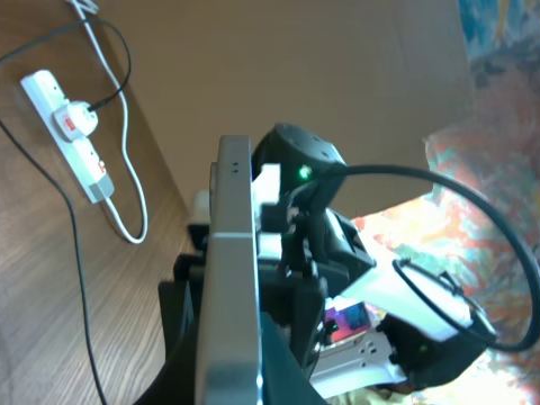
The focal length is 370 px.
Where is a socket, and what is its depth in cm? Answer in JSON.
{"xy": [41, 84], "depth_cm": 49.4}
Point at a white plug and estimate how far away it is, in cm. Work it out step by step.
Location: (75, 119)
Endpoints: (61, 129), (90, 111)
Size in pixels = √((90 − 61)² + (129 − 111)²) = 34 px
Actual size ≈ 4.6 cm
Distance from the camera = focal length × actual size / size in pixels = 370 × 4.6 / 34 = 50.1 cm
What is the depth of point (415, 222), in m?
2.473
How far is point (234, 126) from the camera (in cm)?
92.4
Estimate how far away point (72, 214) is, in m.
0.506
